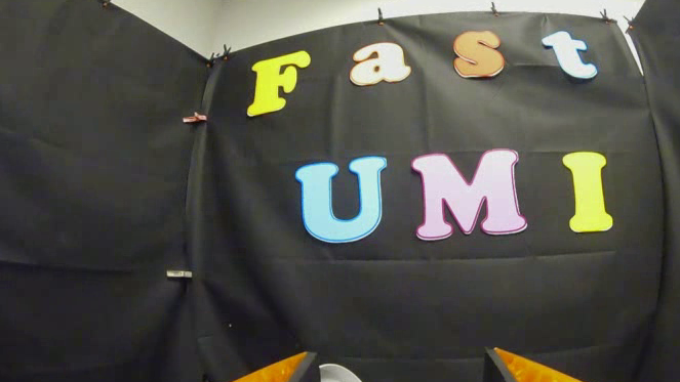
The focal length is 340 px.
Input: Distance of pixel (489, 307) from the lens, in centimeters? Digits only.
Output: 87.4
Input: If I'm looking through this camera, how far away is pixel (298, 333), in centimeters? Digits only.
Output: 101.3
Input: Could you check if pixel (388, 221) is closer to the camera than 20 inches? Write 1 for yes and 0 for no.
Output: 0
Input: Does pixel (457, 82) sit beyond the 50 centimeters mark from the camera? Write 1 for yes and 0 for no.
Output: 1
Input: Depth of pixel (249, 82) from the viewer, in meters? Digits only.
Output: 1.521
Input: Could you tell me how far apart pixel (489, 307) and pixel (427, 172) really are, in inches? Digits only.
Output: 21.1
